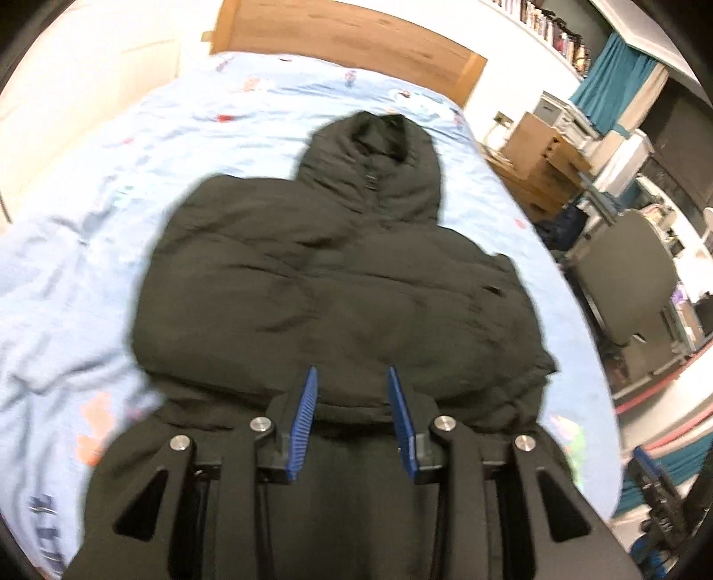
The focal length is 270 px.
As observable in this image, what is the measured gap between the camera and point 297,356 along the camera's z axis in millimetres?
180

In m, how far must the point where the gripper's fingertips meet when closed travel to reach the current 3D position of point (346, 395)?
0.055

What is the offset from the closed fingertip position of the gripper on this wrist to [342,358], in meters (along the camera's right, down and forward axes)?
(-0.007, 0.005, 0.059)

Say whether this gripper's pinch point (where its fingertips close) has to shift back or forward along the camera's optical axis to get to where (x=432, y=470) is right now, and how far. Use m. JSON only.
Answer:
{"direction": "back", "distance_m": 0.070}

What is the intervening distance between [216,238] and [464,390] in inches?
10.01

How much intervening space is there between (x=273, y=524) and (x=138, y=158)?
0.618 m

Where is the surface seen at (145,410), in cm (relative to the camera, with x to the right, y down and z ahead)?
(-19.7, 10.3, 19.1)

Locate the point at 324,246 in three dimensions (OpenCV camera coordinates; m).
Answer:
(-0.026, -0.051, 0.249)

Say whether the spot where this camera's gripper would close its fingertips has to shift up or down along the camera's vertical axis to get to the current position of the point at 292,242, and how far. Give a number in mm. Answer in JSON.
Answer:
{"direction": "up", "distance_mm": 87}

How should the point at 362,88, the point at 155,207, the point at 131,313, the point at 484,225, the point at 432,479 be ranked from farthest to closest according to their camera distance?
the point at 362,88 > the point at 484,225 > the point at 155,207 > the point at 131,313 > the point at 432,479

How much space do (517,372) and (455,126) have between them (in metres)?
1.231

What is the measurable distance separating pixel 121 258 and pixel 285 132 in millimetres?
481

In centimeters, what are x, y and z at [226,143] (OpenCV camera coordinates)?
(-26.7, -33.3, 46.6)

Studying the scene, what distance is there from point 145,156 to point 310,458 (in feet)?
1.947

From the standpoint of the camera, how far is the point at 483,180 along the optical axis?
80.2 cm

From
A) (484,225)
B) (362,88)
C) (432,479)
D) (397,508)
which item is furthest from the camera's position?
(362,88)

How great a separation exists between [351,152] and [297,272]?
0.293 m

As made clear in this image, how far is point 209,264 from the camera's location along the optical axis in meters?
0.198

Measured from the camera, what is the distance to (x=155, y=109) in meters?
0.495

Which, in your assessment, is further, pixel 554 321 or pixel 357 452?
pixel 554 321

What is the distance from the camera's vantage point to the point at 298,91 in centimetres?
76.2

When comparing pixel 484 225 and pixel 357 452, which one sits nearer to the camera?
pixel 357 452

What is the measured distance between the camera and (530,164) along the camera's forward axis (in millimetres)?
1315

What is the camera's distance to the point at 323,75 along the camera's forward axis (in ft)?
2.682

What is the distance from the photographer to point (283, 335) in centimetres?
18.3

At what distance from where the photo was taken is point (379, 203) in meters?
0.419

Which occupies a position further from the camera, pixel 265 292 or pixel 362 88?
pixel 362 88
